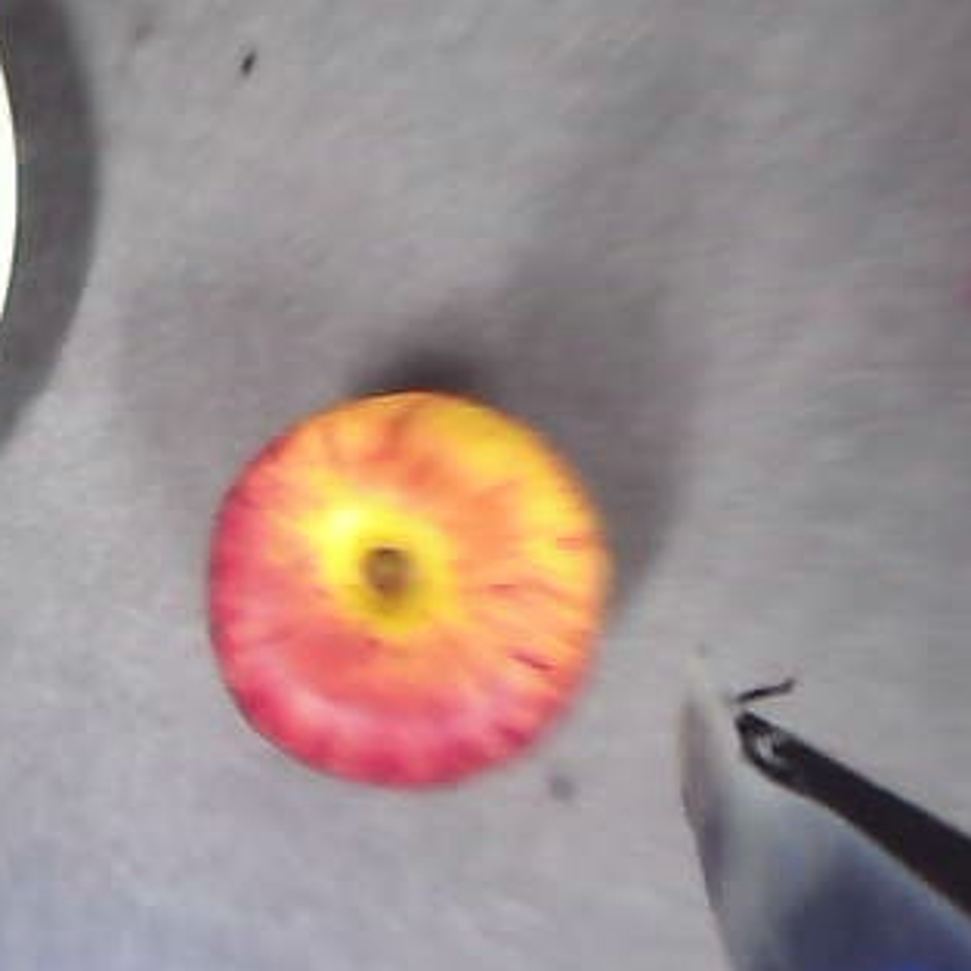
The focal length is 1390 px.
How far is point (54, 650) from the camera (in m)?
0.299
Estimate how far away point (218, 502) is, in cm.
29.8
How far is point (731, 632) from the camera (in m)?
0.285
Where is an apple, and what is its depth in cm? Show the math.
Pixel: (406, 551)
Opposite edges: (211, 589), (607, 589)
Apparent span = 607 - 211 = 396 px
Real span ~ 6.7 cm
Distance from the camera = focal length * real span / apparent span = 1390 * 6.7 / 396 = 23.5 cm
